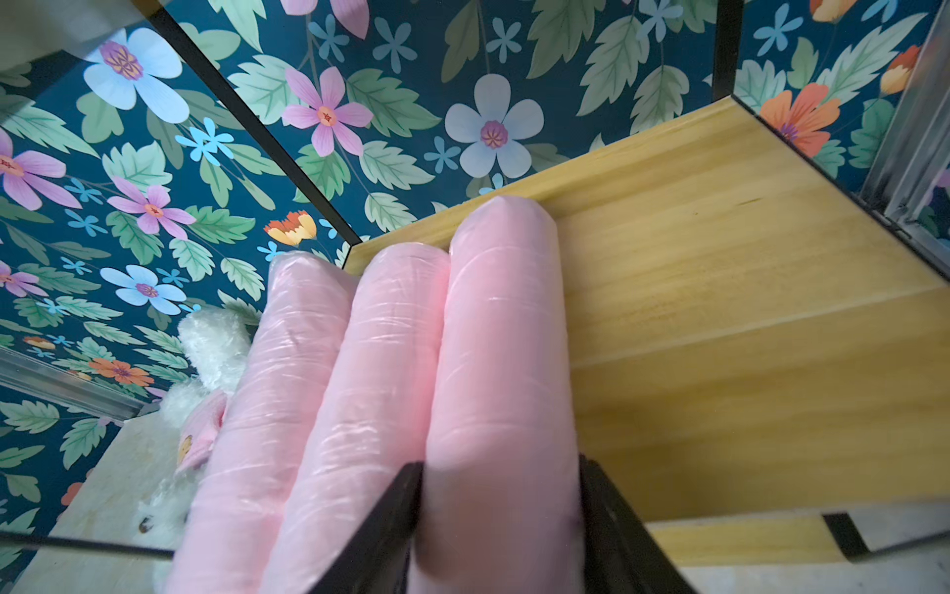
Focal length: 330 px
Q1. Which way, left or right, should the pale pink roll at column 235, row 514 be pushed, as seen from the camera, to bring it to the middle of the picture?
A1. Right.

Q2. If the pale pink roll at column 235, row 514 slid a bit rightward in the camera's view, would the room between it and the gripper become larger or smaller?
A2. Smaller.

